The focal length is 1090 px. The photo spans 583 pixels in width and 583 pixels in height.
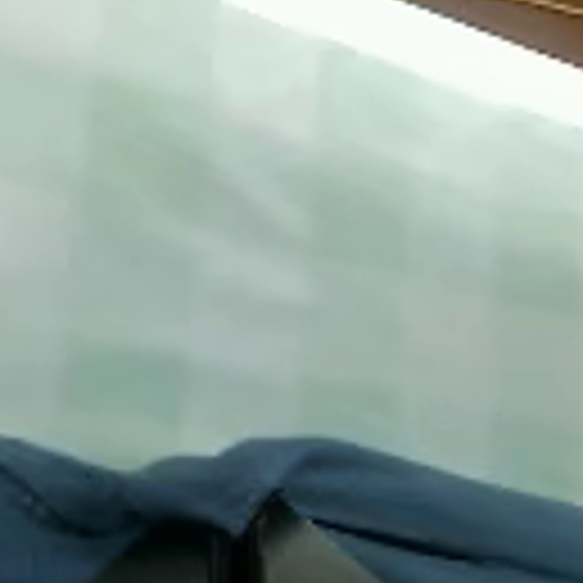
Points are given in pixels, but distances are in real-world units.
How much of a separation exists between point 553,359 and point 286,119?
13.2 centimetres

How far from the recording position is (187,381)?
32.6 centimetres

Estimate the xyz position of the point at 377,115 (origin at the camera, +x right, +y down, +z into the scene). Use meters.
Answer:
(0.029, -0.061, 0.380)

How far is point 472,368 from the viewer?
1.246 ft

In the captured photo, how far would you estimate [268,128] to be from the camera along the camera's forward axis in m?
0.357

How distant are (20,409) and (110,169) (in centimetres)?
7.7

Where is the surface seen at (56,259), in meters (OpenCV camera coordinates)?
(-0.068, -0.009, 0.313)

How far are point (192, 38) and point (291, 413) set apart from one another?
0.404ft

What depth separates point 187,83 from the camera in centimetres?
34.5

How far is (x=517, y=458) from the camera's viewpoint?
0.382 m

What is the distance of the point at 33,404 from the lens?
30.6 cm

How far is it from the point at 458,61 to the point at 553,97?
0.045m

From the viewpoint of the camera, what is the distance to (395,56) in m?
0.389

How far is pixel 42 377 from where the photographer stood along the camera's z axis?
1.013ft

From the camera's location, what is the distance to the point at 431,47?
398 millimetres

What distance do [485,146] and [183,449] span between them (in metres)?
0.164

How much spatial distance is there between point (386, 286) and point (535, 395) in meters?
0.072

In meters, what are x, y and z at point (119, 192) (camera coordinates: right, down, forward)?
(-0.052, -0.030, 0.327)
